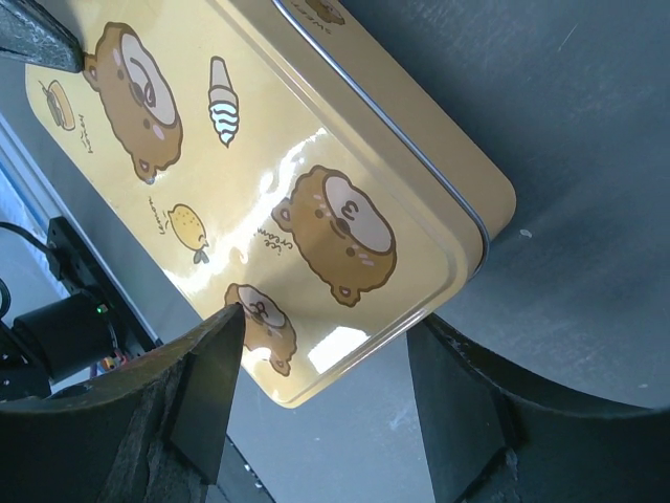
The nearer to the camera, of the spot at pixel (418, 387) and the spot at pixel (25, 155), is the spot at pixel (418, 387).
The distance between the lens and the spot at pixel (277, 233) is thirteen centimetres.
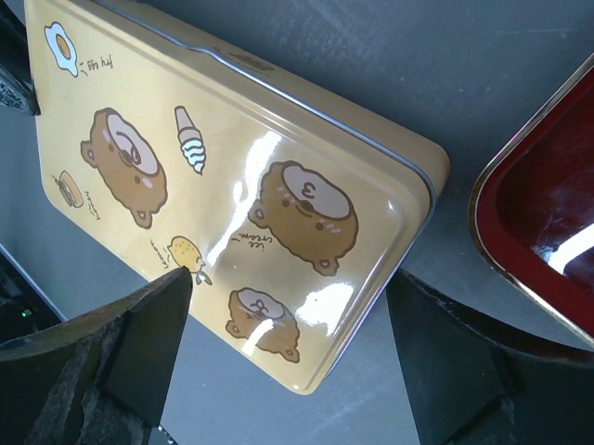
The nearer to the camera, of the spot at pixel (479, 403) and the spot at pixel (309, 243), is the spot at pixel (479, 403).
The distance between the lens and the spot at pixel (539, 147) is thirteen centimetres.
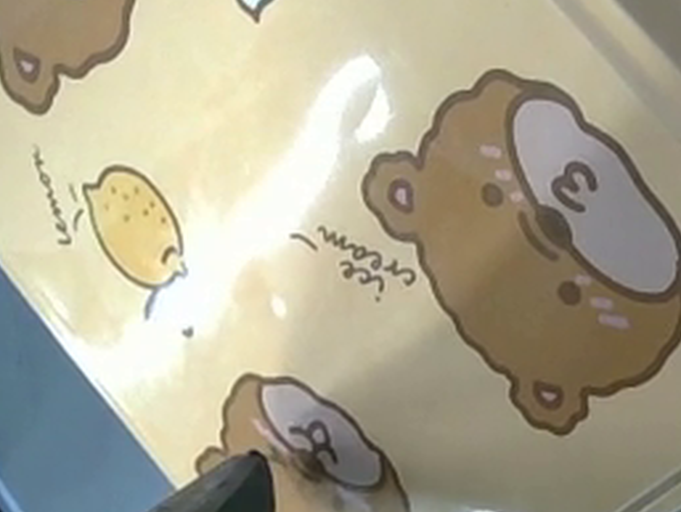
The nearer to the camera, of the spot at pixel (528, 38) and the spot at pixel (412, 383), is the spot at pixel (528, 38).
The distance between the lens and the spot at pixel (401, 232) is twelve centimetres.
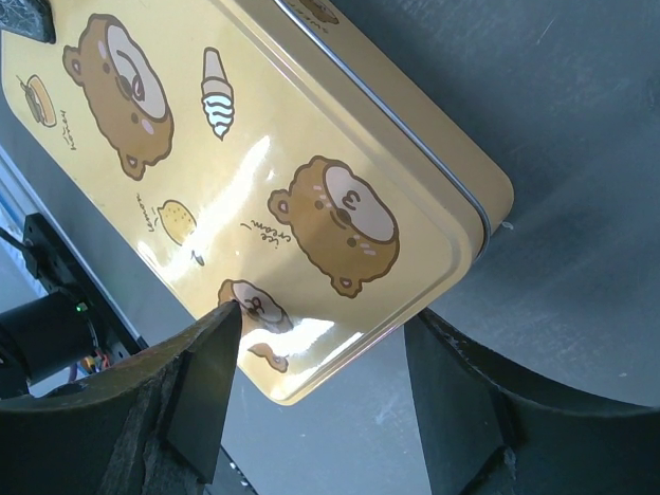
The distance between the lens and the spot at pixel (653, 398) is thirteen centimetres.
